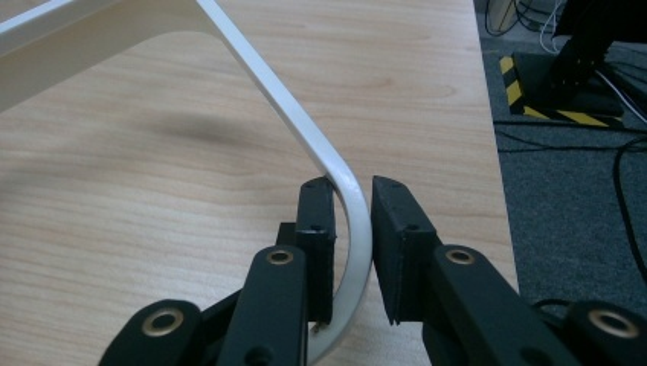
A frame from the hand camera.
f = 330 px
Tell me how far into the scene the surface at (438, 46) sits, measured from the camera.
247 mm

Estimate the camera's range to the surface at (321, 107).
208 mm

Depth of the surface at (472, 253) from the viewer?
71 mm

